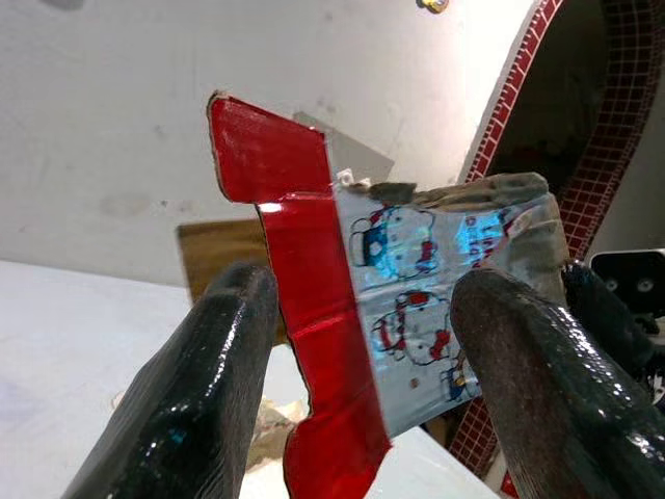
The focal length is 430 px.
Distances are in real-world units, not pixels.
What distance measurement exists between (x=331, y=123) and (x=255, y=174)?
841mm

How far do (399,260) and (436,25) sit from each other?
102.2cm

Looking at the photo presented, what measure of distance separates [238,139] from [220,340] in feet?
0.237

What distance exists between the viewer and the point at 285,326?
0.416 feet

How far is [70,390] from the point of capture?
0.416 metres

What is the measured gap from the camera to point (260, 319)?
8.2cm

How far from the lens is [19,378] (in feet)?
1.329

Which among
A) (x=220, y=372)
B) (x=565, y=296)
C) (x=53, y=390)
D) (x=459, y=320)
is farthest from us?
(x=53, y=390)

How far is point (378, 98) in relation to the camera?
0.971 metres

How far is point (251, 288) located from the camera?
0.276 feet

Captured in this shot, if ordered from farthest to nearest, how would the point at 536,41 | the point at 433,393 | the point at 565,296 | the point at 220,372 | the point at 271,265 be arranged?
the point at 536,41 → the point at 565,296 → the point at 433,393 → the point at 271,265 → the point at 220,372

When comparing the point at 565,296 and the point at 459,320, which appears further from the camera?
the point at 565,296

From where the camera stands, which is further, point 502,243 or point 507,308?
point 502,243

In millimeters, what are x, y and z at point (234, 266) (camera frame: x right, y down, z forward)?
(-25, 4, 102)

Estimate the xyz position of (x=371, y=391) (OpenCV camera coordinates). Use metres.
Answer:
(0.012, 0.050, 0.148)

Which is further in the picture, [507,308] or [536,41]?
[536,41]

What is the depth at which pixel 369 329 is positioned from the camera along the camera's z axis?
150 mm

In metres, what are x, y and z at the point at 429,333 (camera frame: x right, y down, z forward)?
(0.036, 0.033, 0.164)

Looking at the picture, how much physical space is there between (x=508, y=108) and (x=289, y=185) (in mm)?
1162

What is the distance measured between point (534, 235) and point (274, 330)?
13.8cm

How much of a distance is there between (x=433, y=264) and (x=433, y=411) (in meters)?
0.057

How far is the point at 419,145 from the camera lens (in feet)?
3.533

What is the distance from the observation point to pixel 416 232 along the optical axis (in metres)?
0.162
